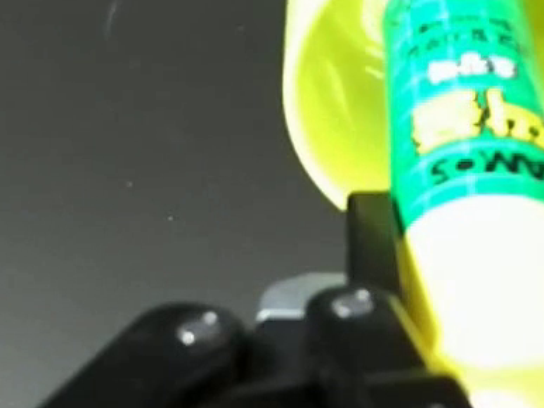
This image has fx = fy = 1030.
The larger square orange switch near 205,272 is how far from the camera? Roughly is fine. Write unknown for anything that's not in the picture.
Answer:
unknown
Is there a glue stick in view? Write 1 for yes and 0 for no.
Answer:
1
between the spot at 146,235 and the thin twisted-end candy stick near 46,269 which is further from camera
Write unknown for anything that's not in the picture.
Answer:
unknown
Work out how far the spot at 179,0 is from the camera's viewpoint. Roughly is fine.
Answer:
0.32 m
